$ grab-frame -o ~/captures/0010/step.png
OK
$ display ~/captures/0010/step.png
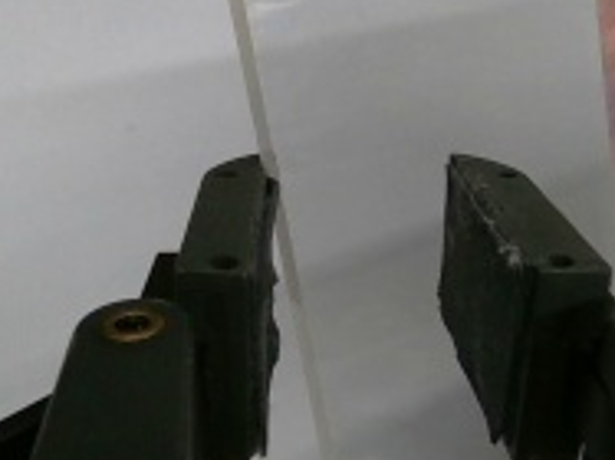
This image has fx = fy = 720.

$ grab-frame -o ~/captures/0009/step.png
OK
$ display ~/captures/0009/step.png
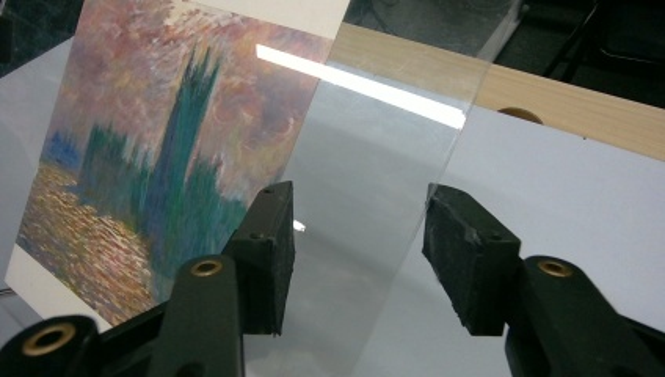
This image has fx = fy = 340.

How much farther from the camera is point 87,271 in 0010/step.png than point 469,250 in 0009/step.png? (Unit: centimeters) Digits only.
17.0
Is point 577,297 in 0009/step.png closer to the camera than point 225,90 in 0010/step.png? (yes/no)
yes
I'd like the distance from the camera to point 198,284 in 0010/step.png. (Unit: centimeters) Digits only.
8.0
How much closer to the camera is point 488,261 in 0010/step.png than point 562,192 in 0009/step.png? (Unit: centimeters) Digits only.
17.3
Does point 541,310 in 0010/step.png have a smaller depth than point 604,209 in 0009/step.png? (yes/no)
yes
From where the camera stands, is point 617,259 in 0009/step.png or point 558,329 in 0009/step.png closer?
point 558,329 in 0009/step.png
